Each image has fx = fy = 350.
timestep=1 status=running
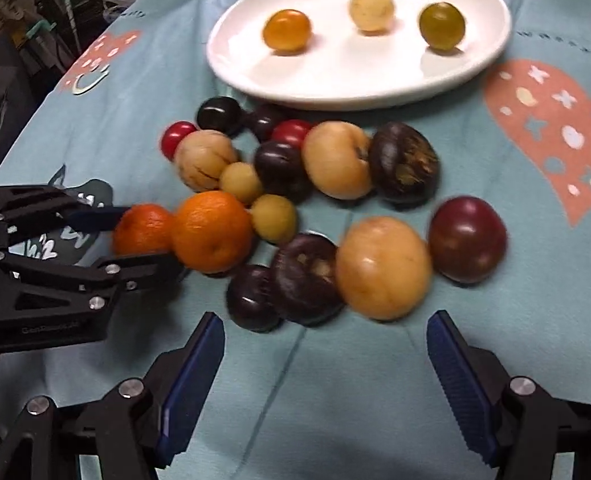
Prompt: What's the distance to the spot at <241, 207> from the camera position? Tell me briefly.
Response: Around 185 mm.

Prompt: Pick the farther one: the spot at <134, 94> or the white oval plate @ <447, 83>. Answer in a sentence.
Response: I'd go with the spot at <134, 94>.

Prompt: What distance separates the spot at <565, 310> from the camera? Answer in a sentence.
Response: The spot at <565, 310> sits about 134 mm away.

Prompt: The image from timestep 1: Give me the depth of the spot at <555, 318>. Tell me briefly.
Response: Depth: 134 mm.

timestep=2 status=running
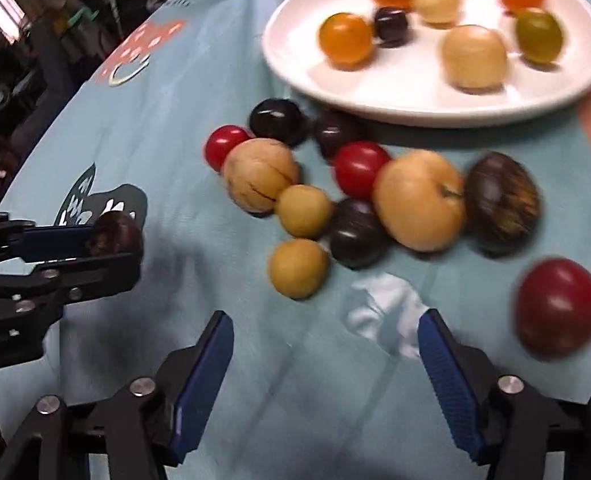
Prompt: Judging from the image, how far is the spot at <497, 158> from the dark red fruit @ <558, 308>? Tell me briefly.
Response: roughly 69 mm

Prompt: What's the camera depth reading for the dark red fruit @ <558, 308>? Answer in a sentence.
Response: The dark red fruit @ <558, 308> sits about 95 mm away.

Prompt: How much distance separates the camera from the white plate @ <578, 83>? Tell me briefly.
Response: About 122 mm.

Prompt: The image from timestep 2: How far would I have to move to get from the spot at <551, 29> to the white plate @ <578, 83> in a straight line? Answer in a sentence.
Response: They're about 52 mm apart.

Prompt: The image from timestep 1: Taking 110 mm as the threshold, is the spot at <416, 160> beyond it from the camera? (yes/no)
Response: yes

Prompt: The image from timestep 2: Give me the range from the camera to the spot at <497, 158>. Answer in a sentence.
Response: I'd say 128 mm.

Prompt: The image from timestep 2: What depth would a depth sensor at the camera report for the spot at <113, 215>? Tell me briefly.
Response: Somewhere near 163 mm.

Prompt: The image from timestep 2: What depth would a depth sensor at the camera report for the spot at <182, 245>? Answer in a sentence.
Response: That's 203 mm.

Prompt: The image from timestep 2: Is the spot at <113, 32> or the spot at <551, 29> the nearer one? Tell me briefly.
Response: The spot at <551, 29>.

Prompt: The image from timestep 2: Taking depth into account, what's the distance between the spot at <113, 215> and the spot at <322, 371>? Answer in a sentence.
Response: It comes to 127 mm.

